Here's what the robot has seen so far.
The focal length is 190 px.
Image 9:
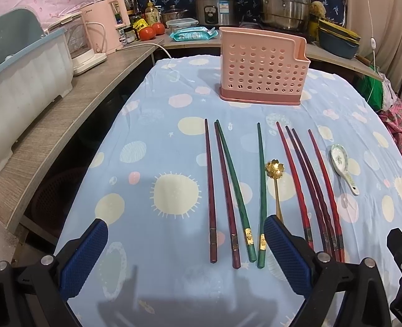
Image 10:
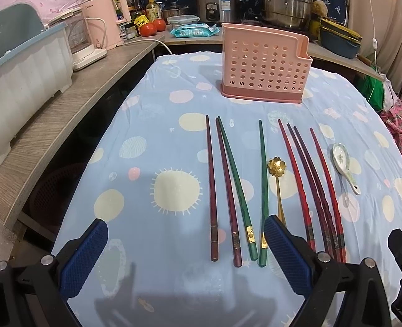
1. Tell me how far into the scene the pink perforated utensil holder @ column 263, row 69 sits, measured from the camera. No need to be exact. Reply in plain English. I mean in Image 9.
Depth: 13in.
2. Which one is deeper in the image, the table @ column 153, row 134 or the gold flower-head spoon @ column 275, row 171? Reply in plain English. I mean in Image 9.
It would be the table.
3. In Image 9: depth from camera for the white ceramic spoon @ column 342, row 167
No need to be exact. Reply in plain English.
10in, roughly.
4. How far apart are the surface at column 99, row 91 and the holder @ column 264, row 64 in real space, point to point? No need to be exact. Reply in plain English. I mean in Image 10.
~14in
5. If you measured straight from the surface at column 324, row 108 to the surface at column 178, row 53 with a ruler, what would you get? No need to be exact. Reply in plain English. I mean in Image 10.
That's roughly 24in.
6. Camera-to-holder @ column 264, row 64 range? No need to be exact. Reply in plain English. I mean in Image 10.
Its depth is about 12in.
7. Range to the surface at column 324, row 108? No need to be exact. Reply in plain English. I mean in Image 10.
14in or so.
